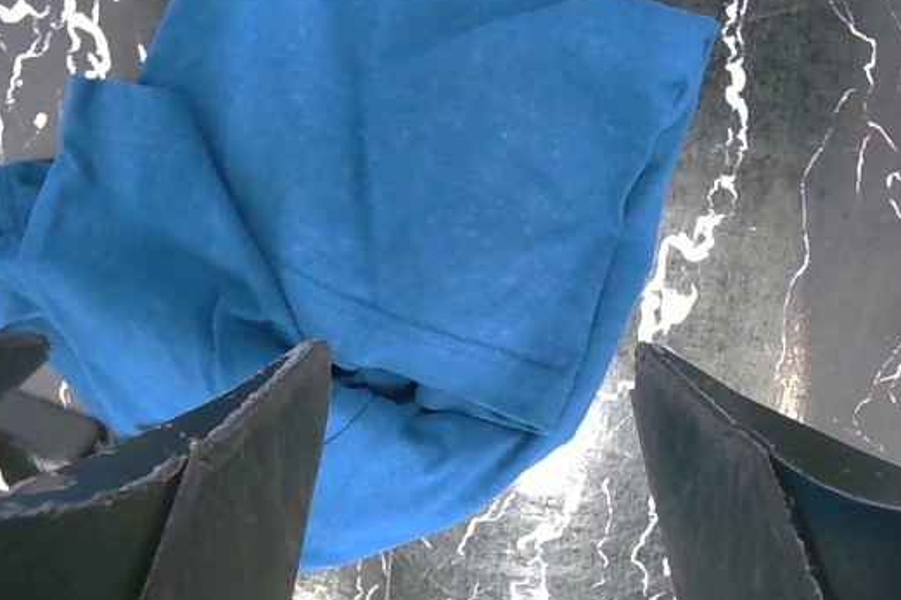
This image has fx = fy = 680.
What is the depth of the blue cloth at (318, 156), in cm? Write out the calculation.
Physical span ≈ 23.4 cm
Endpoints: (156, 38), (606, 366)
Span in the image = √((606 − 156)² + (366 − 38)²) = 557 px
Depth = focal length × physical span / span in the image = 680 × 23.4 / 557 = 28.6 cm
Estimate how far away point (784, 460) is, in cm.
8.2
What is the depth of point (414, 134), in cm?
26.6
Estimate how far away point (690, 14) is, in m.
0.252
